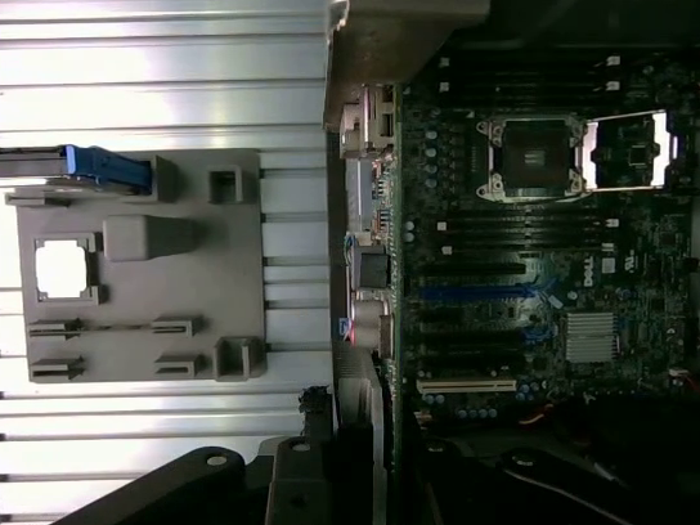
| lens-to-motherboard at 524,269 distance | 452 mm |
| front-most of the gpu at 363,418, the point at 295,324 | the gpu at 363,418 |
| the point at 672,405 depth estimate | 444 mm |
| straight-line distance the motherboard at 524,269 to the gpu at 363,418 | 361 mm |
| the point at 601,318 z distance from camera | 457 mm |
